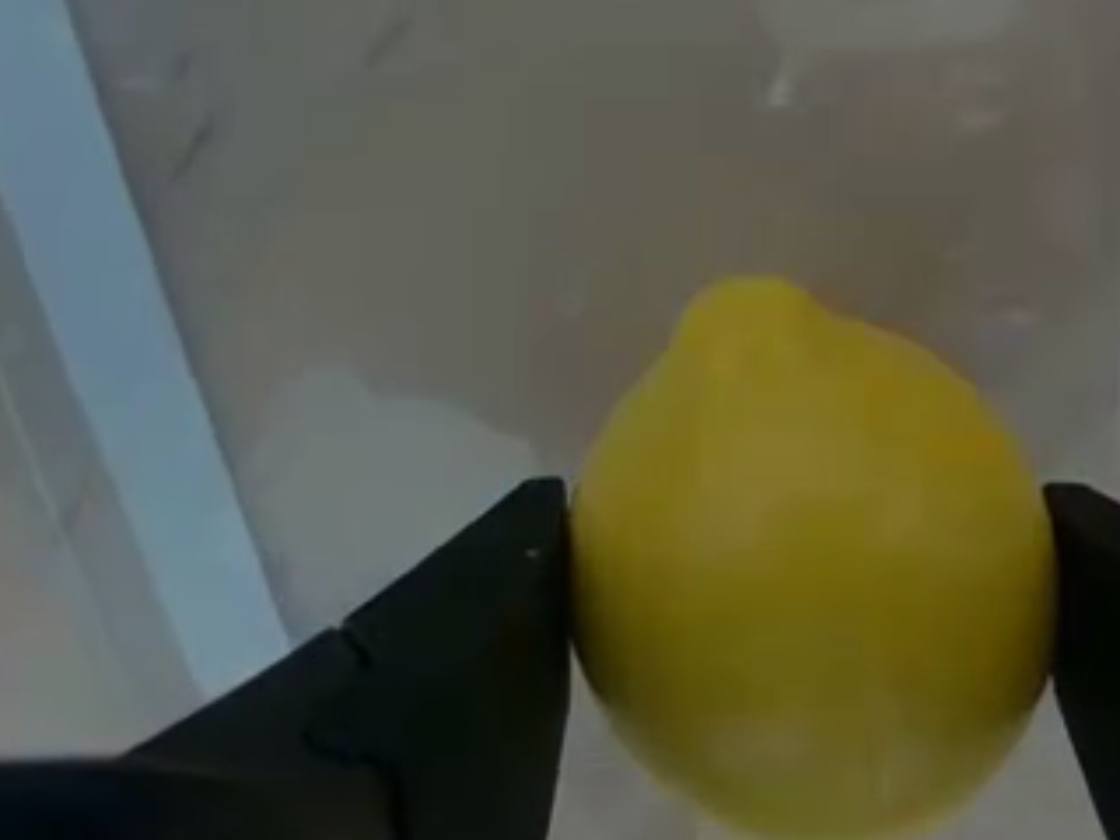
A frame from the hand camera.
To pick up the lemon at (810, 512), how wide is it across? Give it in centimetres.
4.0 cm.
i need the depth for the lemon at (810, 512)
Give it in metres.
0.083 m.
